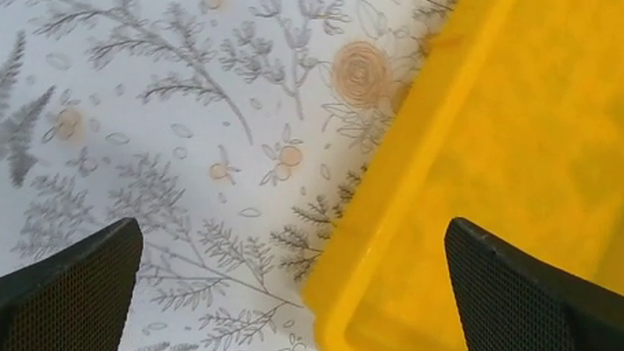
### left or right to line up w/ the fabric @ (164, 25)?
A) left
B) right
A)

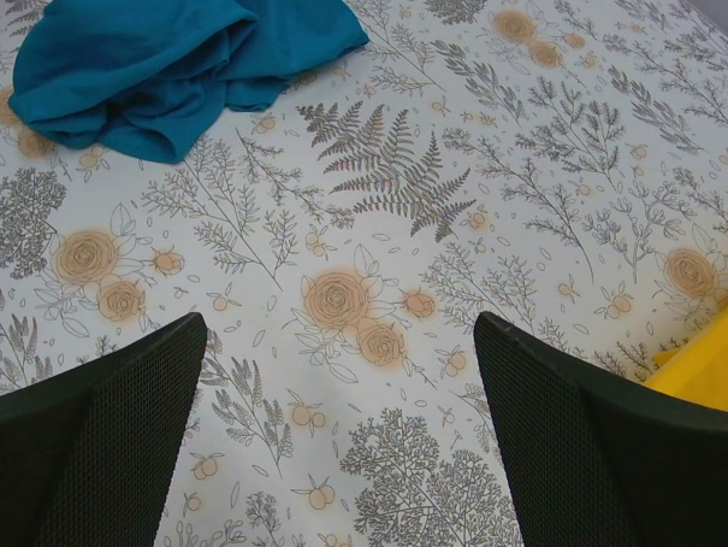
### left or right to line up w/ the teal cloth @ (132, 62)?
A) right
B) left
B)

